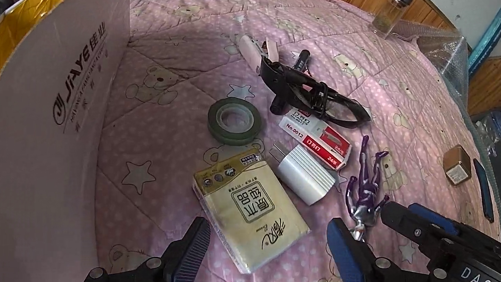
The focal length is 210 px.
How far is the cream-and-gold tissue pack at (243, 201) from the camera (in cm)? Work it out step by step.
Real size ~ 7.3 cm
Edge pixels: (218, 162), (278, 255)
Apparent size = sqrt((278 - 218)**2 + (255 - 162)**2) = 111 px
Distance from the camera = focal length * real size / apparent size = 210 * 7.3 / 111 = 13.8 cm
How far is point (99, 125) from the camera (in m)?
0.141
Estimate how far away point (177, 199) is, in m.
0.146
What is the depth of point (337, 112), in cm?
24.2
